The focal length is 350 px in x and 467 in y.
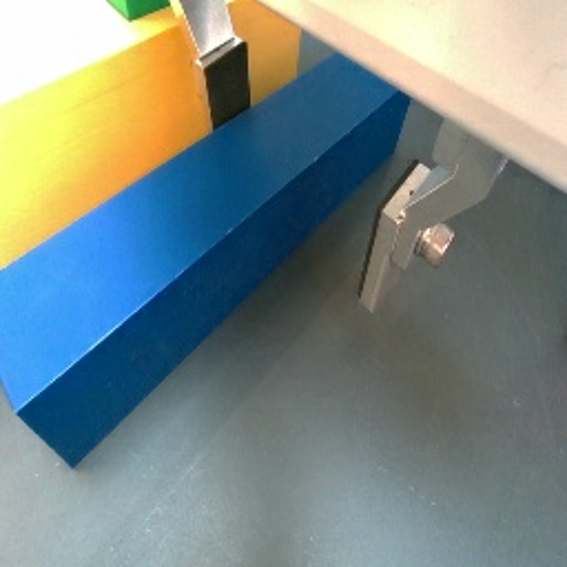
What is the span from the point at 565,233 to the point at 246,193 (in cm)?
17.8

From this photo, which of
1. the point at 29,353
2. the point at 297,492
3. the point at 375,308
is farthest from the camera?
the point at 375,308

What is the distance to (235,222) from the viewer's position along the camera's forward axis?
11.9 centimetres

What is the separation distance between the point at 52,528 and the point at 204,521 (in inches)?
1.83

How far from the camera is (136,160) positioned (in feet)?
0.532

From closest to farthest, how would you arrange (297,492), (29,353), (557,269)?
1. (29,353)
2. (297,492)
3. (557,269)

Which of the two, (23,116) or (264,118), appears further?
(264,118)

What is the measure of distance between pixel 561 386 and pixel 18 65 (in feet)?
0.756

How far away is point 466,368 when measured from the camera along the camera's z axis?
0.467ft

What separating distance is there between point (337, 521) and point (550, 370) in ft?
0.349

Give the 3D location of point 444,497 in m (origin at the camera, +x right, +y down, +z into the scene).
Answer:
(0.058, 0.056, 0.119)

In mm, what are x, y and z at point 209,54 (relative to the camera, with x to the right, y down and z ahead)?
(-30, -76, 152)

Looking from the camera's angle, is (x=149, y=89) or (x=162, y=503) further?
(x=149, y=89)

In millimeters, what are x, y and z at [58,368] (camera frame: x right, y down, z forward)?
(-57, 17, 90)

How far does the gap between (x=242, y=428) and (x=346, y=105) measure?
0.115m

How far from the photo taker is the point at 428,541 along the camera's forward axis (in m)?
0.112

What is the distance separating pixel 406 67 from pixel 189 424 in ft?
0.348

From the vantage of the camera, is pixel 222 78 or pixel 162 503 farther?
pixel 222 78

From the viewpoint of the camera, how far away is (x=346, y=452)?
123 mm

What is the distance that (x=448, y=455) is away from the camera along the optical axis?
0.125 m

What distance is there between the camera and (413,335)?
0.148 metres

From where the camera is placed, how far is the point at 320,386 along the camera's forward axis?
0.134 meters

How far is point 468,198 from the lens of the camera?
0.094m
